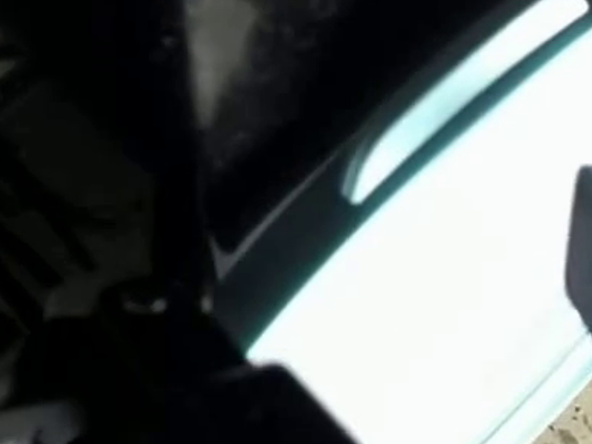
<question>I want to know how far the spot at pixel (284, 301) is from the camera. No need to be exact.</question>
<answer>~160 millimeters</answer>
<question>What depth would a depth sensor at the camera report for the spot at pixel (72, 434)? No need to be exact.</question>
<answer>~116 millimeters</answer>
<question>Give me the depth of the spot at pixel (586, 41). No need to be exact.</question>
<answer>~171 millimeters</answer>
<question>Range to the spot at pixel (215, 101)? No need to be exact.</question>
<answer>~147 millimeters</answer>
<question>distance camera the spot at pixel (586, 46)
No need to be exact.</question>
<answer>~172 millimeters</answer>
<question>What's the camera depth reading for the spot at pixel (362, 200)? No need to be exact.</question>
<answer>~162 millimeters</answer>
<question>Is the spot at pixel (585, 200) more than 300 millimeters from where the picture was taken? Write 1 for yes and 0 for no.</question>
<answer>0</answer>
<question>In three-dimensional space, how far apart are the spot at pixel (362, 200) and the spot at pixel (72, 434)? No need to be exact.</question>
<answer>~61 millimeters</answer>
